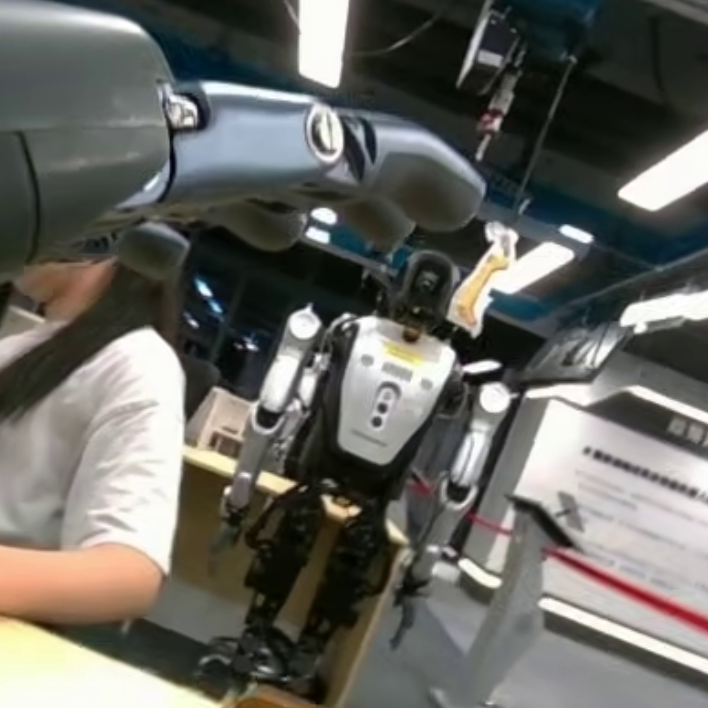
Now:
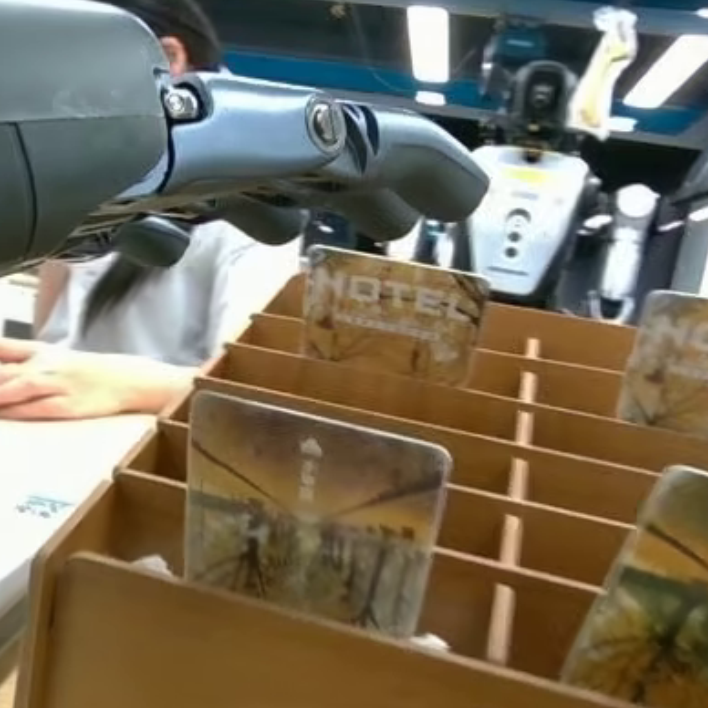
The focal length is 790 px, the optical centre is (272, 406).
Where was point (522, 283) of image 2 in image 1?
[381, 453]
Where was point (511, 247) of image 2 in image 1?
[378, 417]
